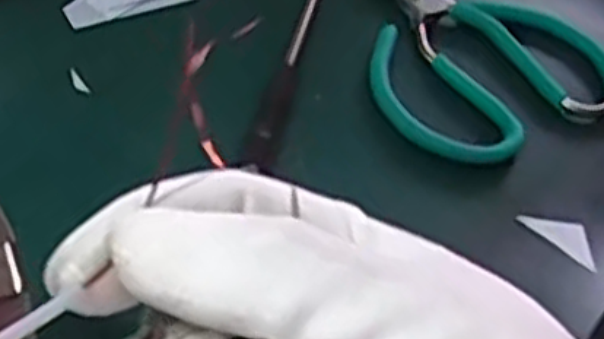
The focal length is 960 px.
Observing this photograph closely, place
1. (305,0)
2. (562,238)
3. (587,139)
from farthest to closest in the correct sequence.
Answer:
(305,0) > (587,139) > (562,238)

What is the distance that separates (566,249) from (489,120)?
0.256 feet

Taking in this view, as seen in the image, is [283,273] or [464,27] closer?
[283,273]

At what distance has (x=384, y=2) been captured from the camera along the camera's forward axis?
0.522 meters

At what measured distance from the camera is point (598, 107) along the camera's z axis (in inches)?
18.71

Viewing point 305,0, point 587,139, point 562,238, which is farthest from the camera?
point 305,0

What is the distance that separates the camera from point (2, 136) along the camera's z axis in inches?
16.99

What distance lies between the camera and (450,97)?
0.472m

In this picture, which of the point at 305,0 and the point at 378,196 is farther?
the point at 305,0

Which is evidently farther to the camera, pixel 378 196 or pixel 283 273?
pixel 378 196

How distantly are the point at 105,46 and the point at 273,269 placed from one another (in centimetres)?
33.0

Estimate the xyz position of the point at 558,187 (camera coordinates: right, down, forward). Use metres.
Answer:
(0.118, 0.008, 0.446)

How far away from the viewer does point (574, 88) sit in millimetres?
483

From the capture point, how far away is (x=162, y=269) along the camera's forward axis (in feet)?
0.562

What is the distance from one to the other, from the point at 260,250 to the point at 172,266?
0.016 m

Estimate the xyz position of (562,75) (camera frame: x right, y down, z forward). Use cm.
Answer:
(13.1, -4.7, 48.9)

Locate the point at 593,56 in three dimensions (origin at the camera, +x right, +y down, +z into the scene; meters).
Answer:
(0.150, -0.058, 0.501)

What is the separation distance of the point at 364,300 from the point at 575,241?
10.53 inches

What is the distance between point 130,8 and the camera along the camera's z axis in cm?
50.1

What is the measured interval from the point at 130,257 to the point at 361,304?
4.2 cm

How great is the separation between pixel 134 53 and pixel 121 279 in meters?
0.312

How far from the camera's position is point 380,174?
0.441 m

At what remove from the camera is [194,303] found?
17.2 centimetres
